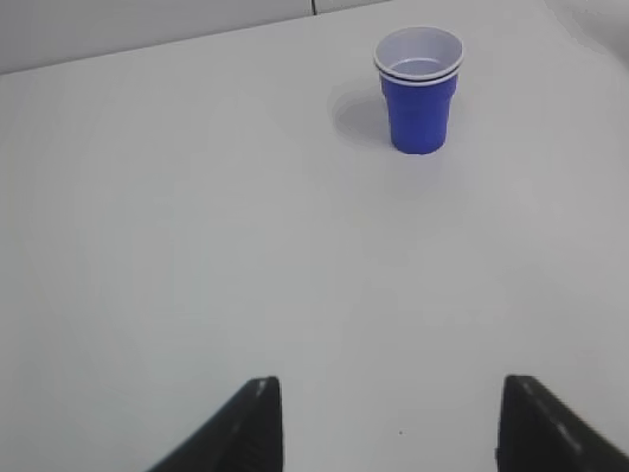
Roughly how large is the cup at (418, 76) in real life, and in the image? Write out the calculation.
Physical size ≈ 10.4 cm
Edges: (418, 27), (418, 153)
Size in pixels = 153 - 27 = 126 px
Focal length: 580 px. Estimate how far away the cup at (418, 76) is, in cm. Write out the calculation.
Distance = focal length · physical size / size in pixels = 580 · 10.4 / 126 = 47.9 cm
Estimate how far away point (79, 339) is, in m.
0.413
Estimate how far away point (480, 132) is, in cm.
53.3
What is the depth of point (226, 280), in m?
0.440
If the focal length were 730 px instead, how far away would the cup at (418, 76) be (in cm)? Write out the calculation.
Distance = focal length · physical size / size in pixels = 730 · 10.4 / 126 = 60.3 cm
